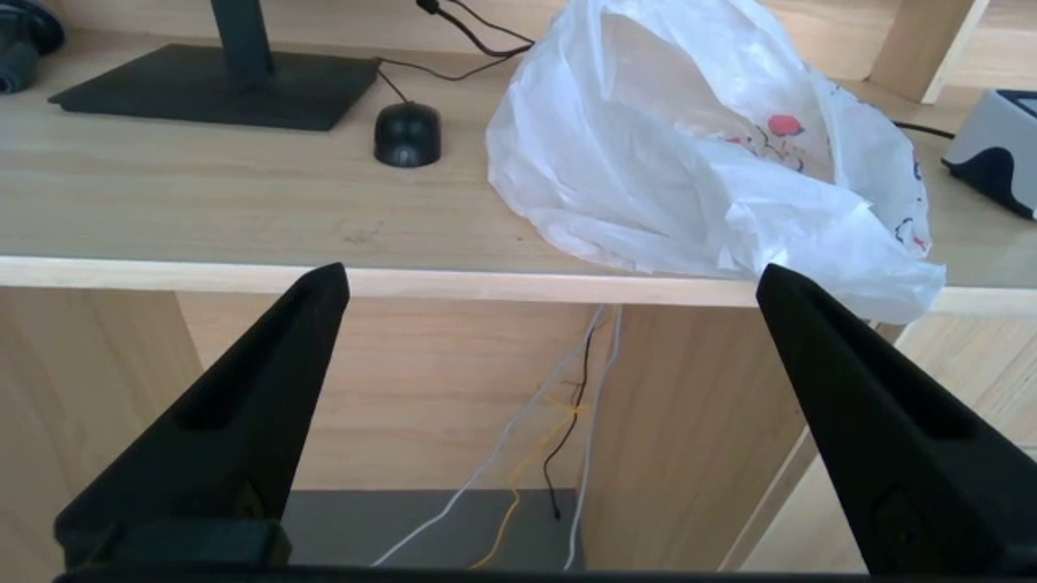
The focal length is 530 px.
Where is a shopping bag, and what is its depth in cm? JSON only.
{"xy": [697, 146], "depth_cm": 23.7}
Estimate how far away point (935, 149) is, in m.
0.53
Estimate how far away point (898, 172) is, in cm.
35.8
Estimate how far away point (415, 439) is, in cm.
114.0
